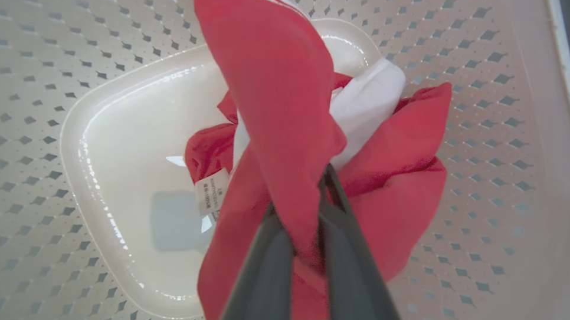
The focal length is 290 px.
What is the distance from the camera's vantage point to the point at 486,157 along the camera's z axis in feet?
0.542

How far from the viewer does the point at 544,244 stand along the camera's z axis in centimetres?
13.3

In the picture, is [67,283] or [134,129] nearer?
[67,283]

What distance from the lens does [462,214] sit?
0.596ft

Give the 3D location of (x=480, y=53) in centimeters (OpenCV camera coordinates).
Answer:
(10.8, -6.0, 14.6)

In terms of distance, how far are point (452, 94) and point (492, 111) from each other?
28 mm

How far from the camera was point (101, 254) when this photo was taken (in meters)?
0.212

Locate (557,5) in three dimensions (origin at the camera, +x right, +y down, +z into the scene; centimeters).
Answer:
(11.5, -6.6, 10.4)

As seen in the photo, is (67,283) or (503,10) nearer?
(503,10)

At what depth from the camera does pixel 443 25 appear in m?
0.156

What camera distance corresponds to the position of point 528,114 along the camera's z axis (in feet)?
0.440

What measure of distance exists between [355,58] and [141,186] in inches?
7.50

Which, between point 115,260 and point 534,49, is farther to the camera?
point 115,260

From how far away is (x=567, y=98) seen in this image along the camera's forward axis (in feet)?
0.377

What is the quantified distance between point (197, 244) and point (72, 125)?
0.121m

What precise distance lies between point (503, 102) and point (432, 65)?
0.052 meters

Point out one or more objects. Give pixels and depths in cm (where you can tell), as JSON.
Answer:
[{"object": "small white care tag", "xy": [212, 186]}, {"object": "basket", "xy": [470, 63], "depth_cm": 15.4}, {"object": "clothing", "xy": [275, 75]}]

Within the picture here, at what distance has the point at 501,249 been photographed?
0.152 metres
